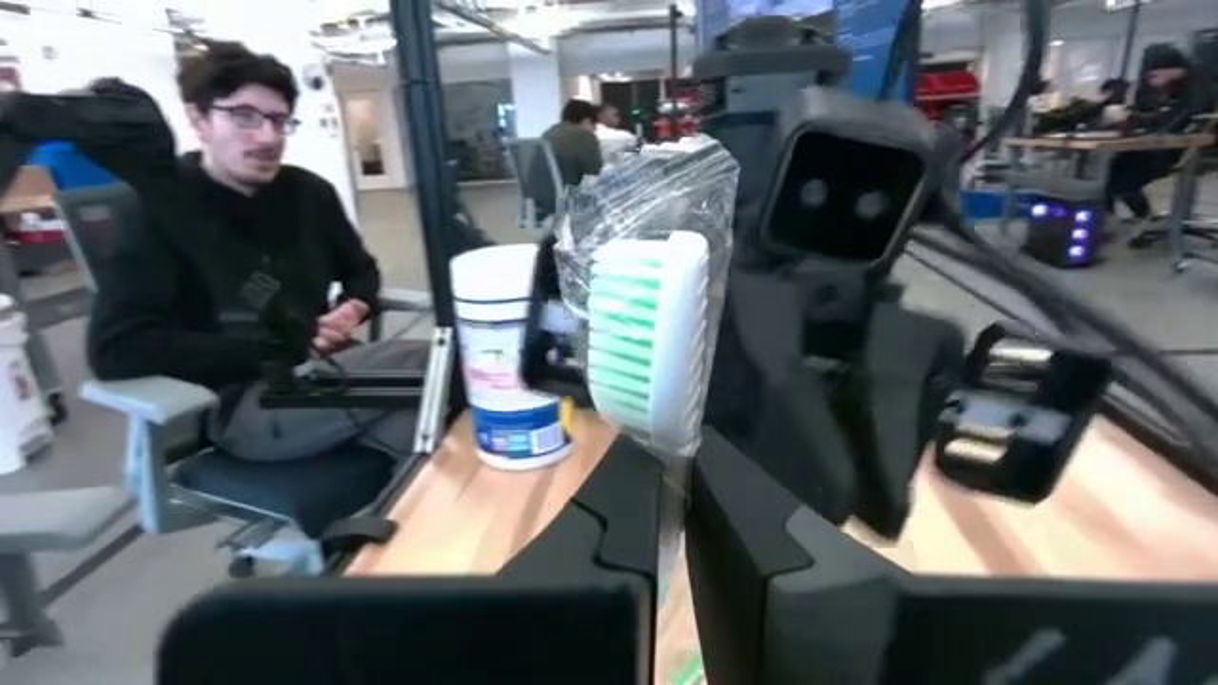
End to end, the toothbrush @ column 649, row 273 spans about 2.8 cm.
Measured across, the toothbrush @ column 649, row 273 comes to 1.7 cm.
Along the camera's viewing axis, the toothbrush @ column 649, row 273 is 8.5 cm out.
